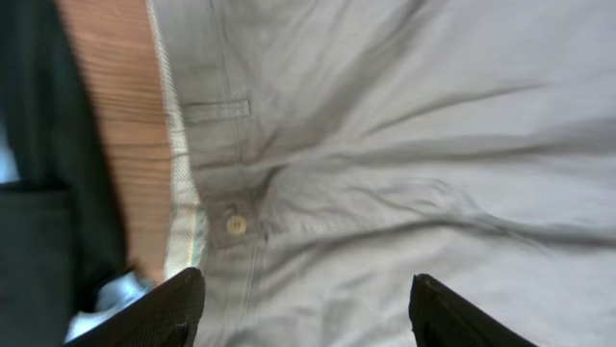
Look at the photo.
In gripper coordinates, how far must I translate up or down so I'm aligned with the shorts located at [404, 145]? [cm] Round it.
down by 2 cm

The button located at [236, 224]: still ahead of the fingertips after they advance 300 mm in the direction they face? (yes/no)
no

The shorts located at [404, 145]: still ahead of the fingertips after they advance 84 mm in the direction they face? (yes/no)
yes

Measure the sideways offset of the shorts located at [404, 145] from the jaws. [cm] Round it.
right by 8 cm

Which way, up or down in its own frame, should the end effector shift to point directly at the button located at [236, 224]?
down

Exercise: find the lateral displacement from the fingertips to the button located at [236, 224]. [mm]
left by 60 mm

